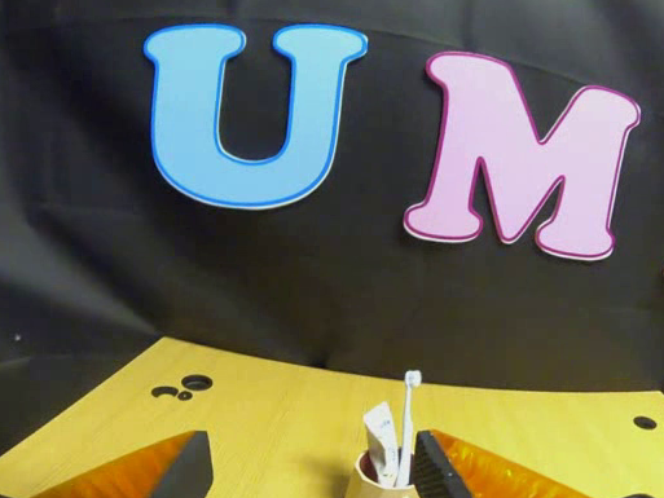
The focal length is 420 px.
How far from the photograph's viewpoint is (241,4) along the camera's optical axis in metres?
0.507

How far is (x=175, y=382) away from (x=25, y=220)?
16.69 inches

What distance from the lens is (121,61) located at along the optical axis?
0.539 metres

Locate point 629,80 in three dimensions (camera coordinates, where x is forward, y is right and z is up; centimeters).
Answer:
(48.2, 47.6, 30.6)

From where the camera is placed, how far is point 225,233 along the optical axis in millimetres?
631

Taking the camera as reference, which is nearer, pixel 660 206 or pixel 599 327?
pixel 660 206

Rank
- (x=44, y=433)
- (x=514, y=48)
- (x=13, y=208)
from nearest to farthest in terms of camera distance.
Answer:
(x=44, y=433)
(x=514, y=48)
(x=13, y=208)

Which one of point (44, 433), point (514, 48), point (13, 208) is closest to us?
point (44, 433)

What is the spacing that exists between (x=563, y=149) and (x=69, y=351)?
927 millimetres

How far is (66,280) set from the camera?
63.0cm

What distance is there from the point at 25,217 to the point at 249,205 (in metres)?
0.424

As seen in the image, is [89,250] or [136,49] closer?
[136,49]

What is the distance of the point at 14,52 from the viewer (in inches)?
20.67

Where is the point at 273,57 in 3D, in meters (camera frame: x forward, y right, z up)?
(0.535, -0.082, 0.314)

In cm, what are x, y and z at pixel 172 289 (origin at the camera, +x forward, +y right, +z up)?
(67.3, -27.4, -7.8)

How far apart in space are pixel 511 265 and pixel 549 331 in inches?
6.21

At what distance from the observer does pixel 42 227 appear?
60.6 centimetres

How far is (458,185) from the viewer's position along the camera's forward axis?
57.3 centimetres

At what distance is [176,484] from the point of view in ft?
0.340

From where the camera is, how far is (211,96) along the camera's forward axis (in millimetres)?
553

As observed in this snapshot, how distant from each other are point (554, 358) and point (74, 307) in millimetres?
863

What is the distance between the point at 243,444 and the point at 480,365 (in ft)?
1.378

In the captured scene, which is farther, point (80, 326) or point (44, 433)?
point (80, 326)
